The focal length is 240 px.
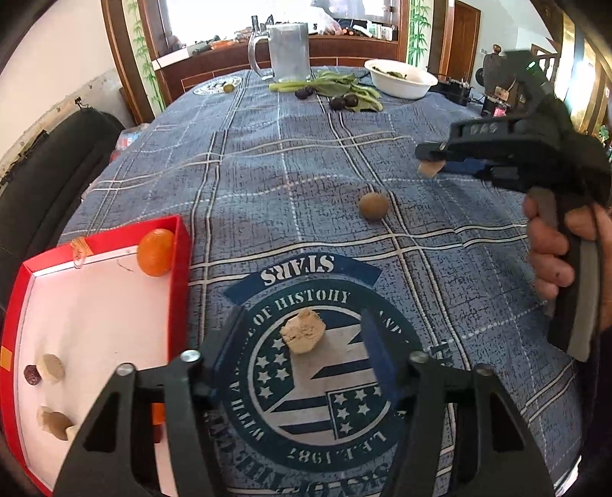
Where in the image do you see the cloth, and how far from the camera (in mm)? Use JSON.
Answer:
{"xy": [306, 172], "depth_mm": 210}

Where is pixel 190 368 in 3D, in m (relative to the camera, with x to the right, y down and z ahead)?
(-0.039, 0.040, 0.067)

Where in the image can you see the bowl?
(402,78)

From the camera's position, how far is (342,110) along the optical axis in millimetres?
306

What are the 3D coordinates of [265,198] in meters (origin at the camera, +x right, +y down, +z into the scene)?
(-0.032, -0.045, 0.193)

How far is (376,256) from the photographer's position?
15.7cm

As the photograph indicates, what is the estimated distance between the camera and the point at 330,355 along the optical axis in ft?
0.398

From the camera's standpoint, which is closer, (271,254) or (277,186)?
(271,254)

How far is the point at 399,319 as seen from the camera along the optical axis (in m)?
0.126

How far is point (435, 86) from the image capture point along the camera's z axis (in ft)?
1.259

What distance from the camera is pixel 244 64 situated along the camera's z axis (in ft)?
2.569

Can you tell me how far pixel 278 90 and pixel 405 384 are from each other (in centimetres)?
47.1

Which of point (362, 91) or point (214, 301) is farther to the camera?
point (362, 91)

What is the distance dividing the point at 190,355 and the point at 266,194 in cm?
15.1

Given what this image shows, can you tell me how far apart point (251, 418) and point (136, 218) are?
0.211 metres

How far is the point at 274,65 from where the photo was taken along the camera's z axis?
349mm

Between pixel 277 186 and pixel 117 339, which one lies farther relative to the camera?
pixel 277 186

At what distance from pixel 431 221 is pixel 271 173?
14.9 cm

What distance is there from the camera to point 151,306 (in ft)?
0.448
